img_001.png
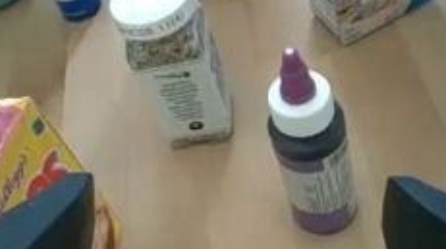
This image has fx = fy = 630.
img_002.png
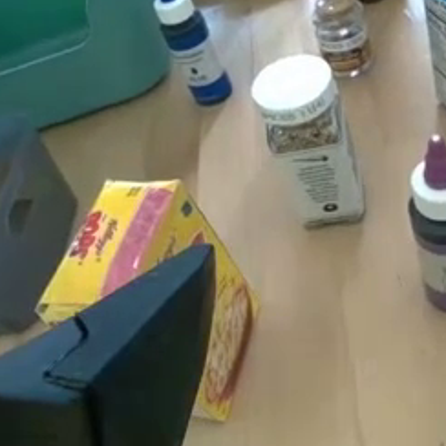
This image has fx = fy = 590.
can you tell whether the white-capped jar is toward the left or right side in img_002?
right
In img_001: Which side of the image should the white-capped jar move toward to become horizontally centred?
right
